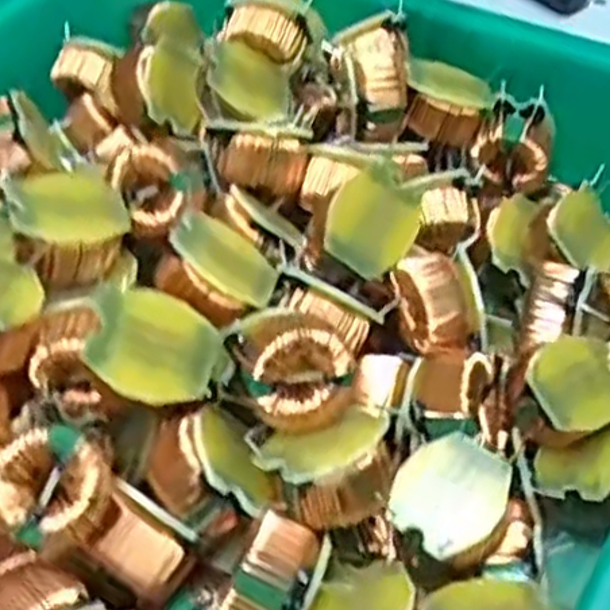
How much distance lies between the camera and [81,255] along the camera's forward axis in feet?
0.824

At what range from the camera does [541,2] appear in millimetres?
453

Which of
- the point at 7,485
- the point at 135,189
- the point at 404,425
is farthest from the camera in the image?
the point at 135,189

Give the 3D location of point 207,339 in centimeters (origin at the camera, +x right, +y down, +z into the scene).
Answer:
(-2.4, 0.8, 23.1)

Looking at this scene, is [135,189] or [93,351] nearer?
[93,351]

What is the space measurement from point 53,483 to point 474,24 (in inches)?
8.00

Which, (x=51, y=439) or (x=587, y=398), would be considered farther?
(x=587, y=398)

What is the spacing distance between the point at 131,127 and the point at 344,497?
154mm

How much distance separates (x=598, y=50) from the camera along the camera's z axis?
29.6cm

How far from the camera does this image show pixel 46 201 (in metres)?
0.256

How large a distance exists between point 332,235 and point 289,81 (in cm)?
8.3

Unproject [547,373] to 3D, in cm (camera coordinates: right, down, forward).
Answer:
(6.5, 1.8, 25.1)

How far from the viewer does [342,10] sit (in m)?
0.346

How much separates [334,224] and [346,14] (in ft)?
0.412

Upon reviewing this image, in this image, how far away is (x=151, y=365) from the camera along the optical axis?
224 millimetres

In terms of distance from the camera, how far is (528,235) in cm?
29.5

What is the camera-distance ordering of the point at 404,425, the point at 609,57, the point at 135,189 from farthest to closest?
the point at 609,57 > the point at 135,189 > the point at 404,425

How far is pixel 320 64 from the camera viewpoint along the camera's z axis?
330mm

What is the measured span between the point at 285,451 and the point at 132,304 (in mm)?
51

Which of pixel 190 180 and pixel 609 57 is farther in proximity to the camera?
pixel 609 57

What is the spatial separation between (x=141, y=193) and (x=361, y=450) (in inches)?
3.91

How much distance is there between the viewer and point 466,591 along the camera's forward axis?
0.733ft

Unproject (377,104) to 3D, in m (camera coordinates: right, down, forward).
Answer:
(0.023, -0.064, 0.295)
